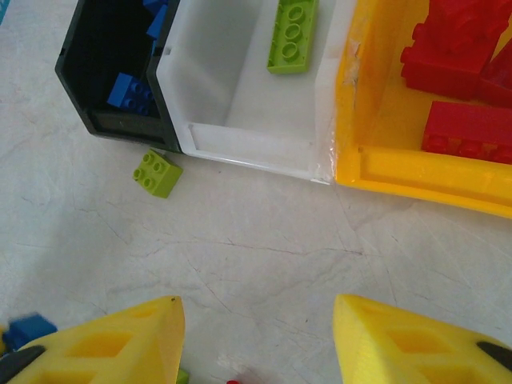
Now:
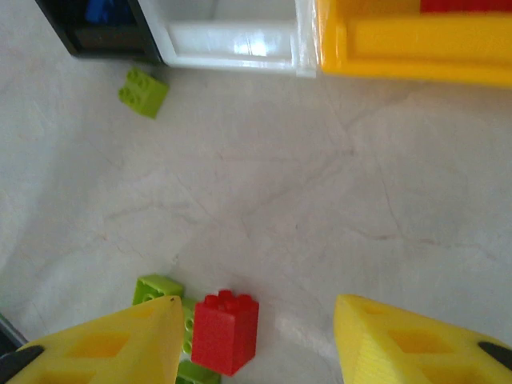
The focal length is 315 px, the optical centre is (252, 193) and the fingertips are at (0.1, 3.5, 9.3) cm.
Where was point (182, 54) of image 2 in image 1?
[202, 149]
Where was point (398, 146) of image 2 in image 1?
[403, 251]
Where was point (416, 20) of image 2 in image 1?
[421, 157]
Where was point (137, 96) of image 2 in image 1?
[152, 178]
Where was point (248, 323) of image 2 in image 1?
out of view
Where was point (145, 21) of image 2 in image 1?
[169, 119]
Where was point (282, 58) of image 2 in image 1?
[298, 166]
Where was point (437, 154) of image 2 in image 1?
[440, 262]
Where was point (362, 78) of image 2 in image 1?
[372, 191]
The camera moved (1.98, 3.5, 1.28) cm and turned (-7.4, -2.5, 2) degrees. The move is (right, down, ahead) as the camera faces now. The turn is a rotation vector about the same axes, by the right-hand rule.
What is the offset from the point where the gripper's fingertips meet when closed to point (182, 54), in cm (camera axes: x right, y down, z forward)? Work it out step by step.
Match in image 1: (202, 149)
Lens distortion: small
With the camera's turn undone = (202, 149) rotated by (7.4, 2.5, -2) degrees = (213, 109)
Disparity in y = 109 - 54 = 55 px
Pixels from centre = 109 - 193 = -84 px
Depth = (focal length * move down - pixels from centre * move ahead) / disparity = (315 * 3.5 - (-84) * 1.28) / 55 = (1102.5 - (-107.52)) / 55 = 1210.02 / 55 = 22.0 cm
Right of the camera = (x - centre x) * depth / focal length = (182 - 252) * 22.0 / 315 = -4.9 cm
Down from the camera = (y - centre y) * depth / focal length = (54 - 193) * 22.0 / 315 = -9.7 cm
From the fingertips = (right, down, depth) - fingertips = (-4.9, -9.7, 22.0) - (0.1, 3.5, 9.3) = (-5.0, -13.2, 12.7) cm
Between the fingers? no
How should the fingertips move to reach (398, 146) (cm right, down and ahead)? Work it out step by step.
Match in image 1: (403, 251)
Lens distortion: small
With the camera's turn undone = (403, 251) rotated by (7.4, 2.5, -2) degrees = (419, 205)
Disparity in y = 205 - 146 = 59 px
Pixels from centre = 205 - 193 = 12 px
Depth = (focal length * move down - pixels from centre * move ahead) / disparity = (315 * 3.5 - 12 * 1.28) / 59 = (1102.5 - 15.36) / 59 = 1087.14 / 59 = 18.4 cm
Right of the camera = (x - centre x) * depth / focal length = (398 - 252) * 18.4 / 315 = 8.5 cm
Down from the camera = (y - centre y) * depth / focal length = (146 - 193) * 18.4 / 315 = -2.7 cm
From the fingertips = (right, down, depth) - fingertips = (8.5, -2.7, 18.4) - (0.1, 3.5, 9.3) = (8.4, -6.2, 9.1) cm
Between the fingers? no
